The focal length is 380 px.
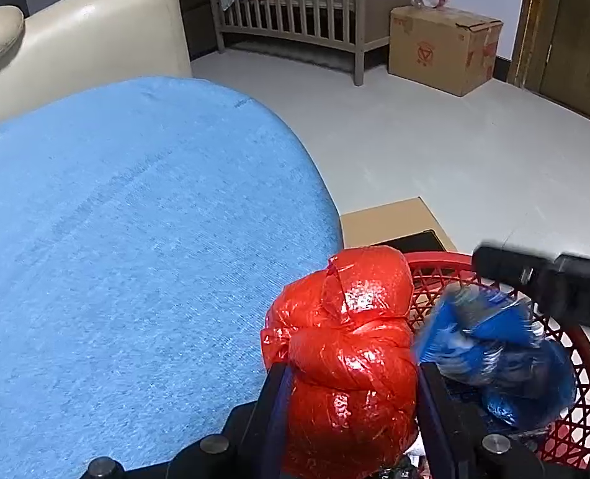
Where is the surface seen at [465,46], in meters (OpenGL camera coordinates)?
(0.755, 0.931, -1.494)

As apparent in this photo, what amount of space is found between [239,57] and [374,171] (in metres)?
1.571

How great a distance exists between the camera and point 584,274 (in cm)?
9.5

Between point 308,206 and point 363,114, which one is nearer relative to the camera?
point 308,206

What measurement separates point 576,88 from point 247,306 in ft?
7.262

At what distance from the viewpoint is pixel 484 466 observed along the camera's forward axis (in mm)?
63

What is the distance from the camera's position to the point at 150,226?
0.284 meters

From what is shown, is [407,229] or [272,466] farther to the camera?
[407,229]

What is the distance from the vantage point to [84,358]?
0.209 metres

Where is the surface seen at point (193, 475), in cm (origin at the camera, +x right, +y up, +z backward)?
(-2.2, -4.6, -6.4)

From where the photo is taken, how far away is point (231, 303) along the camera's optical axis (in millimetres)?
226

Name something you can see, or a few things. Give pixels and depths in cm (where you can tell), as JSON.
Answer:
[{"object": "cream sofa", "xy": [41, 36]}, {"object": "packet", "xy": [475, 328], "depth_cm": 19.7}, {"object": "blue-clothed round table", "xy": [90, 253], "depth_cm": 27.4}, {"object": "knotted red plastic bag", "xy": [348, 365], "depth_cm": 9.8}]

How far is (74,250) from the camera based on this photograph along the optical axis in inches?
11.01

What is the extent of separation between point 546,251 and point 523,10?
1443 millimetres

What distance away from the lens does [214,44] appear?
250.9 cm

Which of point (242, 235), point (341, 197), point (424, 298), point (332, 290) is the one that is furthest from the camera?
point (341, 197)

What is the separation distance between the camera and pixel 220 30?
92.25 inches

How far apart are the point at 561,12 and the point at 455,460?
7.355 ft
